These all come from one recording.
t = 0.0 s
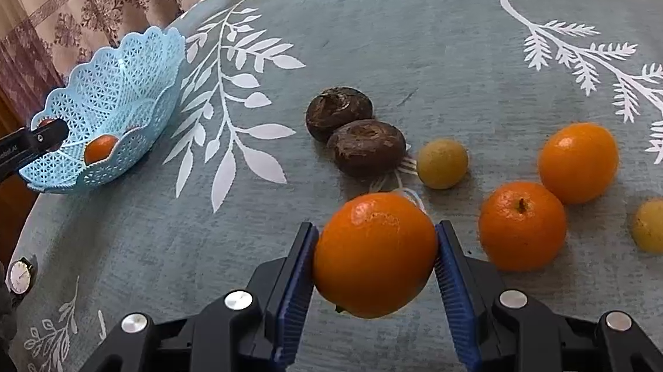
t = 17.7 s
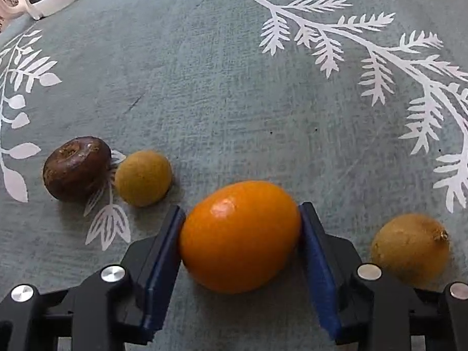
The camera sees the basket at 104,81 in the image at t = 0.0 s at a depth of 13in.
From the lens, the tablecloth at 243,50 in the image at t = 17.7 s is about 8in away.
